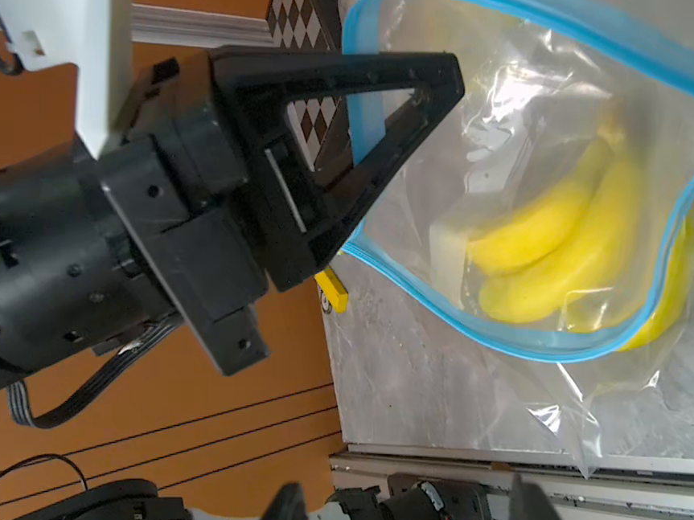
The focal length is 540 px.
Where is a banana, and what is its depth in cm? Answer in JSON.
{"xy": [535, 227], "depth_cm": 34.6}
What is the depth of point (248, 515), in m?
0.812
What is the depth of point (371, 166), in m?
0.183
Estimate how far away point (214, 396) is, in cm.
82.3
